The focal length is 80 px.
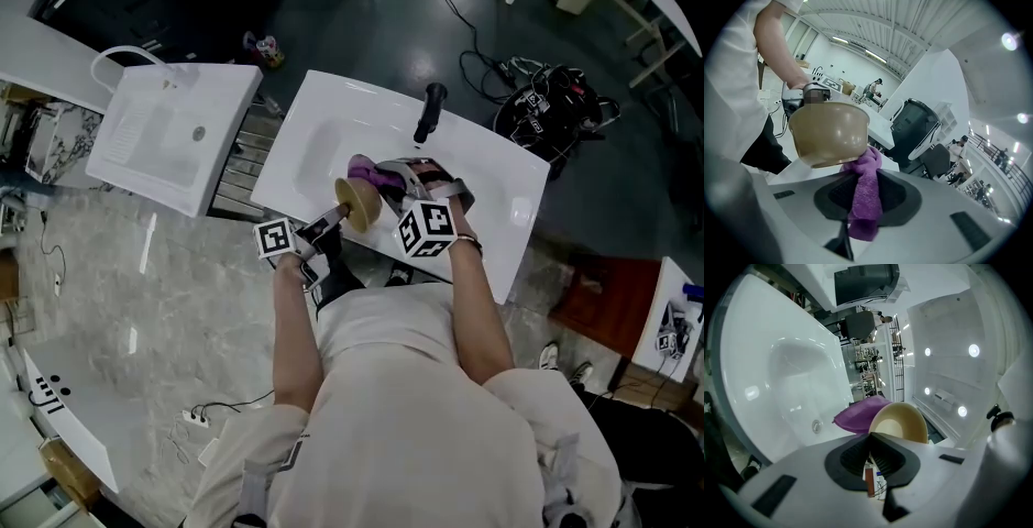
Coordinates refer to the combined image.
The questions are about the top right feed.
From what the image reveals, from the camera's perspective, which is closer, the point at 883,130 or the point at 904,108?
the point at 883,130

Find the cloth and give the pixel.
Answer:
(864,206)

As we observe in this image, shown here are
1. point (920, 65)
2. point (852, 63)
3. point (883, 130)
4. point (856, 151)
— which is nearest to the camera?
point (856, 151)

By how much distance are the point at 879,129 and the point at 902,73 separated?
13.979ft

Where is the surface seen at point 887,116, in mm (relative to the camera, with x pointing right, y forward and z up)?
(358, 1387, 259)

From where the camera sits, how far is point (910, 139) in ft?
3.285

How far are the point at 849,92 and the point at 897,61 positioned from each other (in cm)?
299.6

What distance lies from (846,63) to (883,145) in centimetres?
508.9

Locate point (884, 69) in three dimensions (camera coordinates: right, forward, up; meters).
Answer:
(0.871, 3.570, 3.344)

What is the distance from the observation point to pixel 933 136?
1005 mm

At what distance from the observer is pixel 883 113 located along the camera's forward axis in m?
1.387

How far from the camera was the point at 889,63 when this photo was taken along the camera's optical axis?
3.164 metres

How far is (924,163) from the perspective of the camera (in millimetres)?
1003

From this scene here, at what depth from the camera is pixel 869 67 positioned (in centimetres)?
362.1

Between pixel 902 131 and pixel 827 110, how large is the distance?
1075mm

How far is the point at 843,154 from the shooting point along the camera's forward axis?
0.078 metres

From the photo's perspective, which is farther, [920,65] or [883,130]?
[920,65]

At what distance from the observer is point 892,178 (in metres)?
0.073
